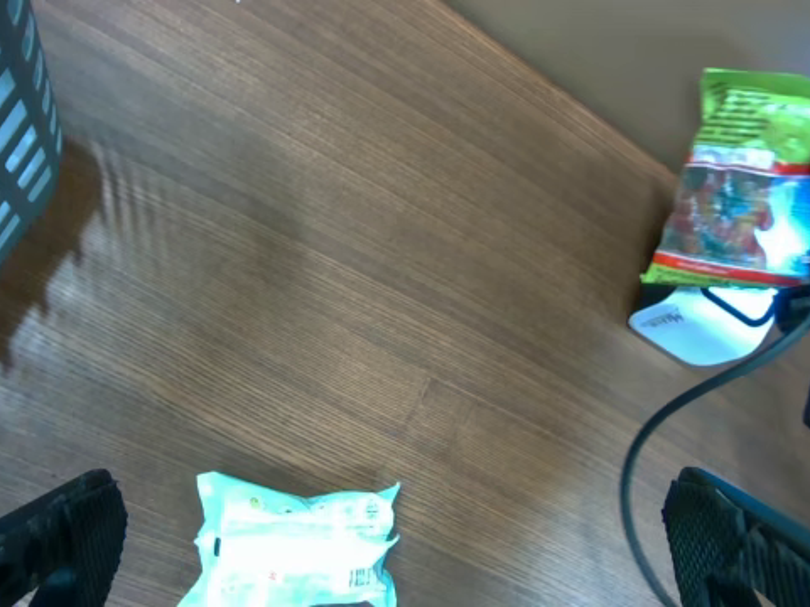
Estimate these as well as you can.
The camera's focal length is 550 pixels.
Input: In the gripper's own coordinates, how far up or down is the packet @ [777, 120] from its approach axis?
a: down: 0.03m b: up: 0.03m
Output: b
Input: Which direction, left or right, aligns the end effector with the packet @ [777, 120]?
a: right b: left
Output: a
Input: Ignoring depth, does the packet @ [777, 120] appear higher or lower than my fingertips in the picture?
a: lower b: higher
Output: b
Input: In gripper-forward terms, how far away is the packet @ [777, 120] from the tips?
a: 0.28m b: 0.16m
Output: a
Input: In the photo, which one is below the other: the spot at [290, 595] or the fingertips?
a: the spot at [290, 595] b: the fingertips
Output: a
